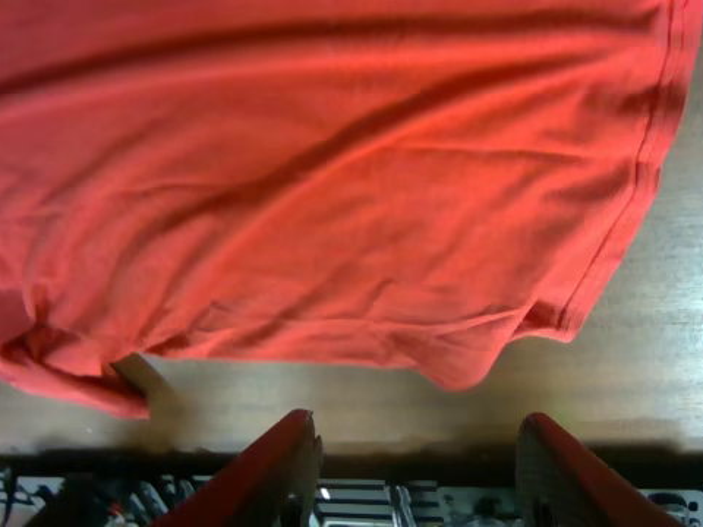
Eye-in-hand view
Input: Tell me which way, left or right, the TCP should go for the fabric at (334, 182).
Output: left
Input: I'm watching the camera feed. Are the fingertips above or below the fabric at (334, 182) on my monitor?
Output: below
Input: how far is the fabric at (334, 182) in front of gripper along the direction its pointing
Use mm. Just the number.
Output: 229
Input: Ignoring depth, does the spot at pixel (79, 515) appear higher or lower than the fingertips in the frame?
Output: lower
